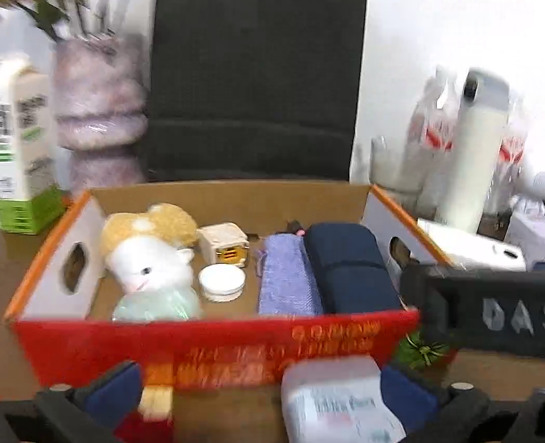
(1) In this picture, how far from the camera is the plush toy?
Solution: 321 mm
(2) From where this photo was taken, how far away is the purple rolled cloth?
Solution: 352 mm
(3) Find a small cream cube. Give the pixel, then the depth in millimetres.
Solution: x=225, y=243, 378 mm
